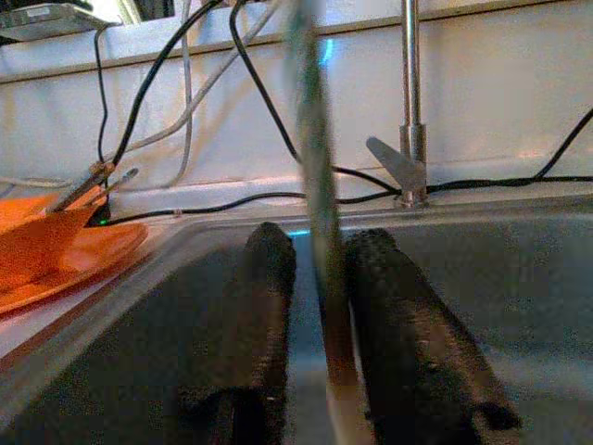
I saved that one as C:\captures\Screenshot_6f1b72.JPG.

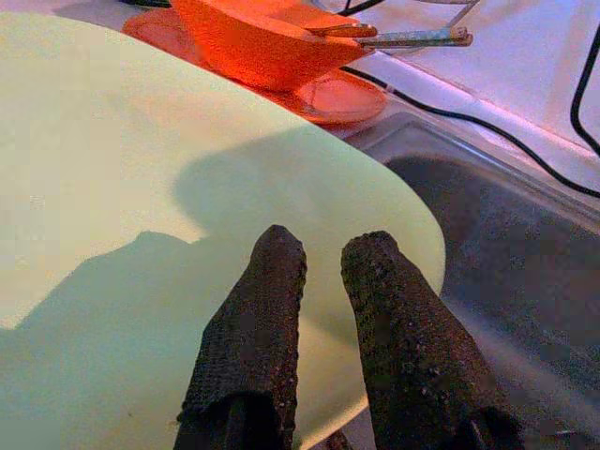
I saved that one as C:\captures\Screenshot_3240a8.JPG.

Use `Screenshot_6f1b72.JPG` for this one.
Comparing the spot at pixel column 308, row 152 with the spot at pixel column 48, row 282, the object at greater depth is the spot at pixel column 48, row 282.
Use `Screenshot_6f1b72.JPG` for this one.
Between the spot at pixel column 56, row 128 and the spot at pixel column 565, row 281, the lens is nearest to the spot at pixel column 565, row 281.
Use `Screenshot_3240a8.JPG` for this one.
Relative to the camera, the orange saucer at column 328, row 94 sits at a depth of 32 centimeters.
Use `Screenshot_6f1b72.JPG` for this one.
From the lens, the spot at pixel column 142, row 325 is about 29 centimeters away.
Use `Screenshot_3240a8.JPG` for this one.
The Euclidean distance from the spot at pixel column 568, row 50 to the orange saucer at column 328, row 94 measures 25 centimeters.
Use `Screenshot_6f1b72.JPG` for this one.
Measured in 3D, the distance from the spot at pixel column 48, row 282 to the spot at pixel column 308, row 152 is 32 centimeters.
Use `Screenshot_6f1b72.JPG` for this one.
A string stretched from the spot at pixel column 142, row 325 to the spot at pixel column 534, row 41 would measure 49 centimeters.
